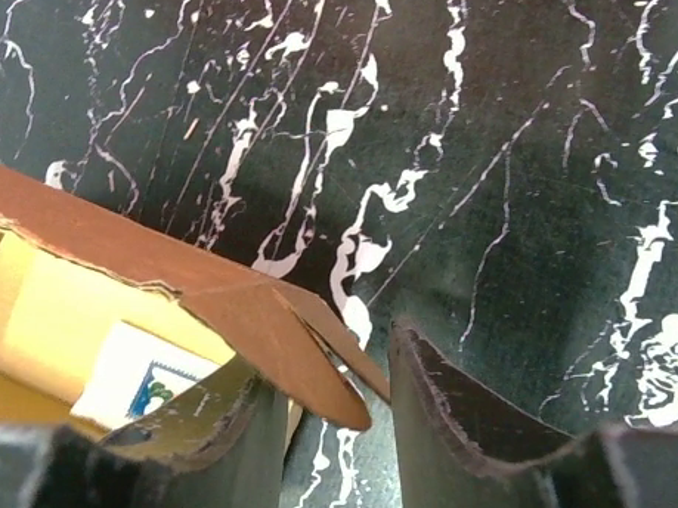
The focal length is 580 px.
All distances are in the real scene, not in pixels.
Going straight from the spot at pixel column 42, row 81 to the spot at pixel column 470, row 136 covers 23 centimeters.
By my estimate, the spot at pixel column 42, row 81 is 32 centimeters from the camera.
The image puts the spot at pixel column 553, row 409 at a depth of 24 centimeters.
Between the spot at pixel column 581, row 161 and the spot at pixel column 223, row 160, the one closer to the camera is the spot at pixel column 581, row 161.
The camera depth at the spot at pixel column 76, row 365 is 29 centimeters.
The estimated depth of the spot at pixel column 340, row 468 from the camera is 26 centimeters.
